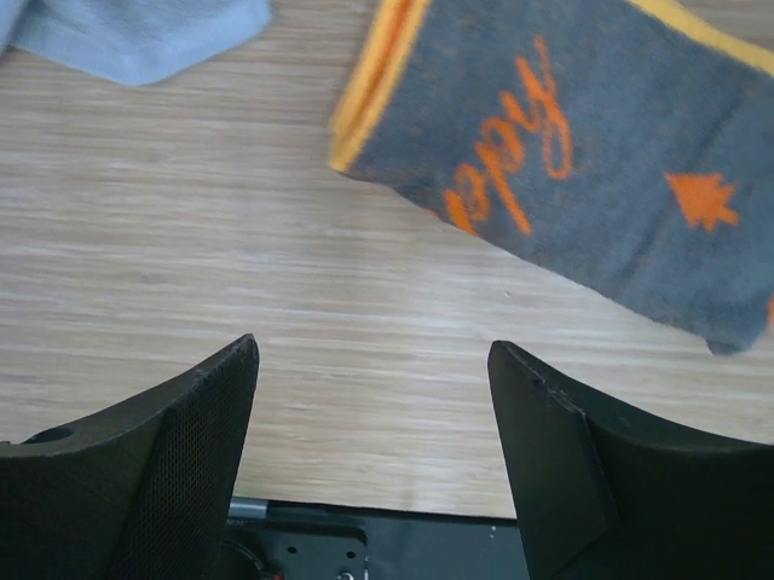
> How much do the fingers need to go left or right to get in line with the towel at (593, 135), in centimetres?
About 10.1 centimetres to the right, I think.
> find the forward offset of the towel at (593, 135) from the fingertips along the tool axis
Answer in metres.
Roughly 0.118 metres.
